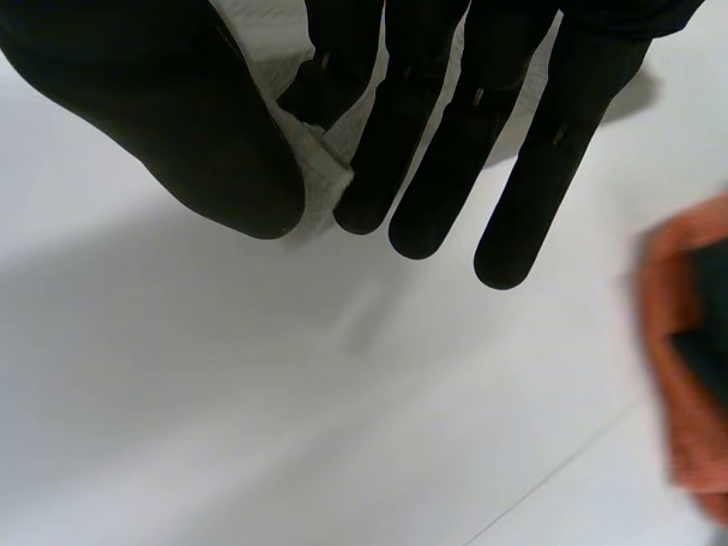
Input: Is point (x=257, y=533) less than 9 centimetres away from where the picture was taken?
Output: no
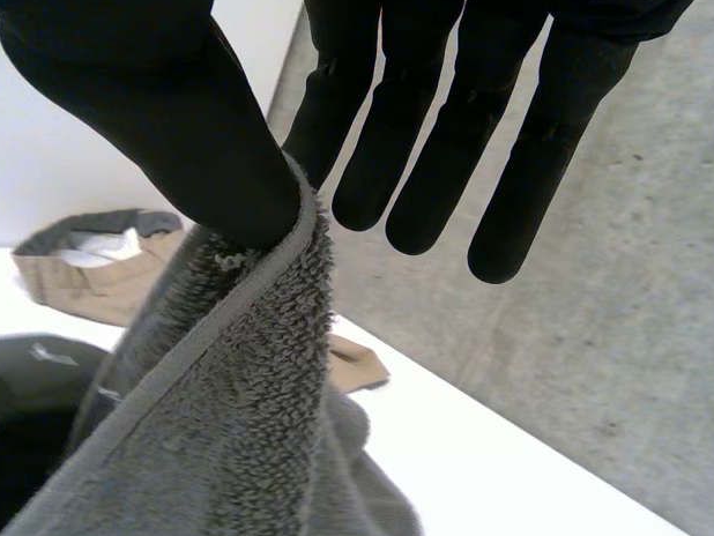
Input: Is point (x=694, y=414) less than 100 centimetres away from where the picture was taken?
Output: yes
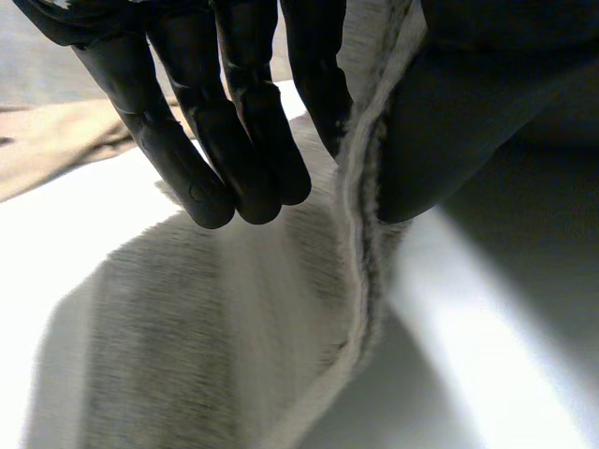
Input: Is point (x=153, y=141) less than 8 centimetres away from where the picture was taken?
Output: no
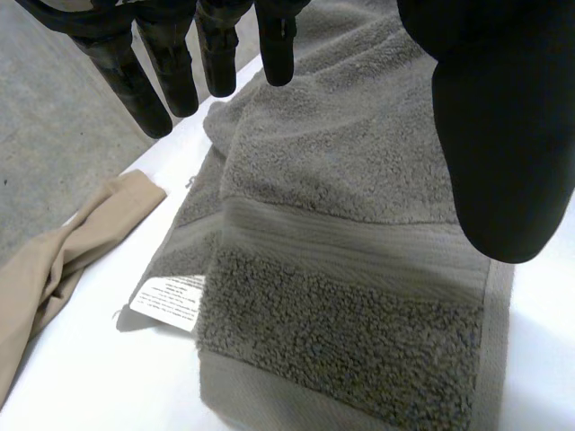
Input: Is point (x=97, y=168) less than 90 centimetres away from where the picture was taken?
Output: yes
